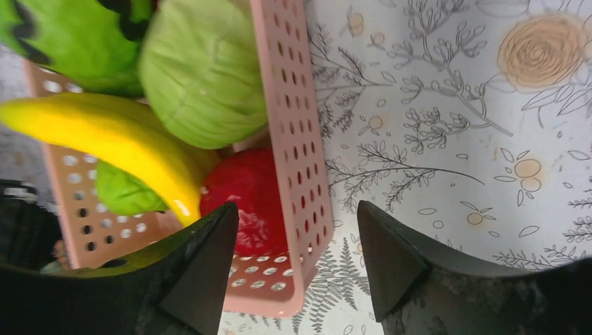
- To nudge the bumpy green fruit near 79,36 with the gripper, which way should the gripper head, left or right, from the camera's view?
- Left.
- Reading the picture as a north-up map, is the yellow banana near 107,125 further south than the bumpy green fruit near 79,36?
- Yes.
